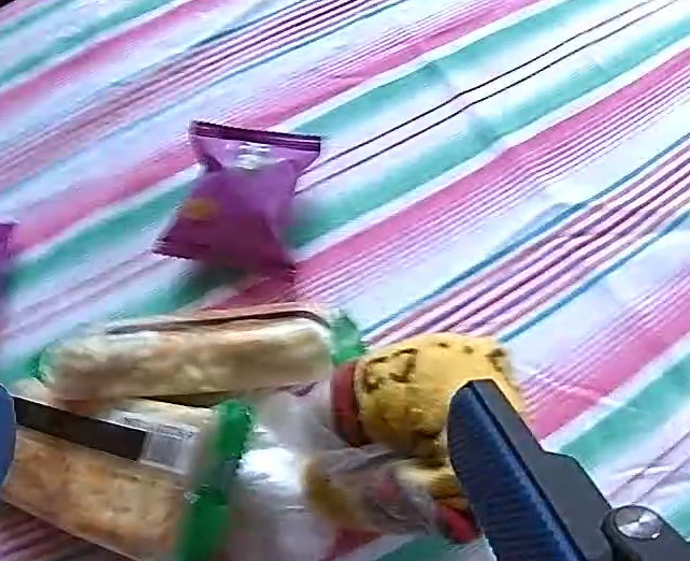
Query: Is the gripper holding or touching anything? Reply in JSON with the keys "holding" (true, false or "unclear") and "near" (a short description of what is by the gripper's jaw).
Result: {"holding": "unclear", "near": "yellow item with dark markings"}
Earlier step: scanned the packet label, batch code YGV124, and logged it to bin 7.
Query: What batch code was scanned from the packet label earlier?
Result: YGV124
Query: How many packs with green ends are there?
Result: Two packs
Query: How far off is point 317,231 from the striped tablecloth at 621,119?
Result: about 15.6 centimetres
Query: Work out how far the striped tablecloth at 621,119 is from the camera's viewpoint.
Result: about 29.2 centimetres
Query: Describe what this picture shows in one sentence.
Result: A gripper with blue pads reaches over a striped cloth where a purple packet, two clear packs with green ends and a yellow item with dark markings are lying.
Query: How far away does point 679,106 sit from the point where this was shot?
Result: about 29.2 centimetres
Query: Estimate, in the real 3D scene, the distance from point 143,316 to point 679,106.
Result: about 27.1 centimetres
